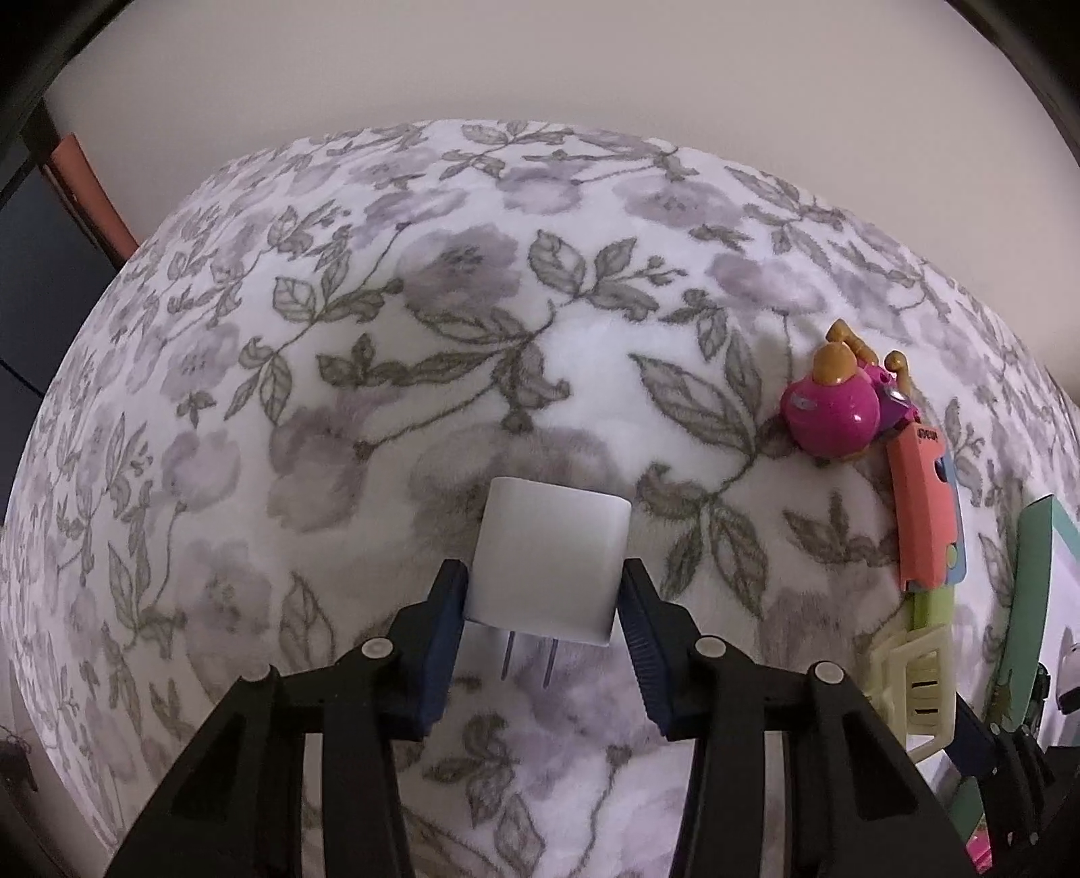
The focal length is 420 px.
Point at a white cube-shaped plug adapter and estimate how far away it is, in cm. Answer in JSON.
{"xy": [549, 556], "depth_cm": 10.9}
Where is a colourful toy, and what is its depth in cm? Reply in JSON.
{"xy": [849, 404], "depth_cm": 11.4}
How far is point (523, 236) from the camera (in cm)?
19.4
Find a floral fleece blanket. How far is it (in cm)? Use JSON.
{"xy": [283, 416], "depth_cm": 16.2}
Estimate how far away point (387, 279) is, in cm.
18.8
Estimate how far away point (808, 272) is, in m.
0.179
